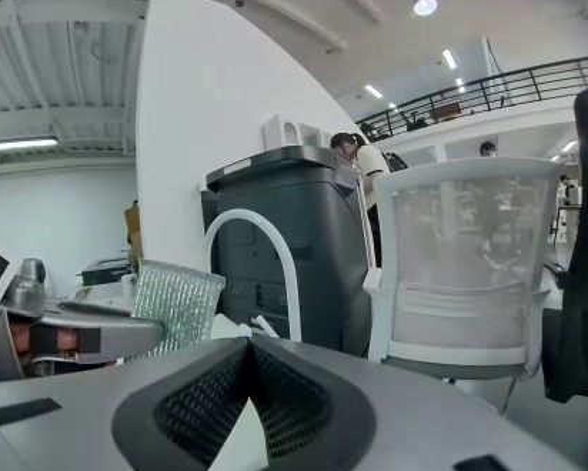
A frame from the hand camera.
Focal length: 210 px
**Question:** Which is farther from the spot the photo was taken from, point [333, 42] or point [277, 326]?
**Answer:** Point [333, 42].

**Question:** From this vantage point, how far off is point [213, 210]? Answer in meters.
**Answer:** The camera is 0.91 m from point [213, 210].

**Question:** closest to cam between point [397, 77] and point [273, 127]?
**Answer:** Point [273, 127].

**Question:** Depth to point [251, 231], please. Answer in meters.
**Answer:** That's 0.75 m.

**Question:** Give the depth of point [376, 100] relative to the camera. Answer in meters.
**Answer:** The depth is 5.09 m.

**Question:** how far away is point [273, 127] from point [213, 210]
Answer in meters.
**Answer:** It's about 1.54 m.

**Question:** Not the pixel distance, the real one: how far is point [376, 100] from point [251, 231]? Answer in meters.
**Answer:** Around 6.04 m.

